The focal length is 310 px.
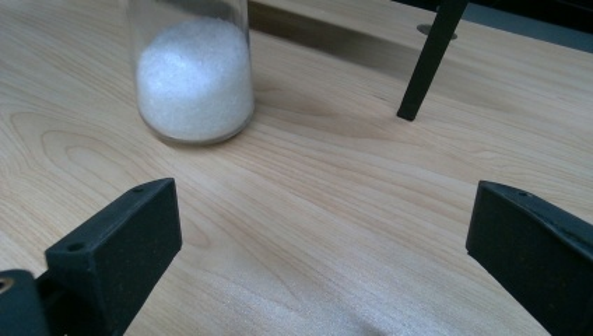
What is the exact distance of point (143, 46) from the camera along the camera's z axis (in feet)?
0.402

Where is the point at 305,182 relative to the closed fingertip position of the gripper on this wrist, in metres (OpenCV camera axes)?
(-0.005, 0.000, 0.026)

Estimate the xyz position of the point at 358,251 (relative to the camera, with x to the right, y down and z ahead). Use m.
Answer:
(0.024, 0.032, 0.116)

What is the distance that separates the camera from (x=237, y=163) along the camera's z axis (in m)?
0.142

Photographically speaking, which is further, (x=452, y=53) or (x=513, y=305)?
(x=452, y=53)

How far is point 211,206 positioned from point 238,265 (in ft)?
0.093

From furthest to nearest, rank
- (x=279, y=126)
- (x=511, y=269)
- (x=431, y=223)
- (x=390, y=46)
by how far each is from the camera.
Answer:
(x=390, y=46) > (x=279, y=126) > (x=431, y=223) > (x=511, y=269)

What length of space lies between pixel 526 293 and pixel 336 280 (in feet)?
0.186

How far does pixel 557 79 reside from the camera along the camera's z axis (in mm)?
256

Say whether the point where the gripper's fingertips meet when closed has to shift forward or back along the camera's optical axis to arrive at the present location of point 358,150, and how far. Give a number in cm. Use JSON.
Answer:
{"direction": "forward", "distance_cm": 4.7}

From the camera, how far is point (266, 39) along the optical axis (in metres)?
0.247

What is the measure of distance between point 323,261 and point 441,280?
0.044m

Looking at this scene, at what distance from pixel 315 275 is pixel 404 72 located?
7.32 inches

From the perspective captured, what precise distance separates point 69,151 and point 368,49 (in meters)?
0.224

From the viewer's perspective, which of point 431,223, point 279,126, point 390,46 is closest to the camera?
point 431,223

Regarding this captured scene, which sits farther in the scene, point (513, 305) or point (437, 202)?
point (437, 202)

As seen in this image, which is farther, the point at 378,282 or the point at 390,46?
the point at 390,46

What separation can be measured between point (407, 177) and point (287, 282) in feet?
0.266

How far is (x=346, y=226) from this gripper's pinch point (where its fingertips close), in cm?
2.4

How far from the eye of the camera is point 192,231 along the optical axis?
11.4 centimetres

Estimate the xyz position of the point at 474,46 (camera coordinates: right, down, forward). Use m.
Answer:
(0.172, -0.116, 0.291)

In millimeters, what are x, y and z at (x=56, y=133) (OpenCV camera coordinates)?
(-113, -16, 142)

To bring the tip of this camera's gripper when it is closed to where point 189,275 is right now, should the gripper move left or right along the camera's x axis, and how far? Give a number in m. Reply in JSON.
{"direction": "left", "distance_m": 0.045}

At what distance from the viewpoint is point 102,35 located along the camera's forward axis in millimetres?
219

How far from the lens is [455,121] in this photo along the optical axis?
19.2 centimetres

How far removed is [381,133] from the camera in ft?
0.566

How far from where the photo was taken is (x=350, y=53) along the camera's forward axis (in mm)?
247
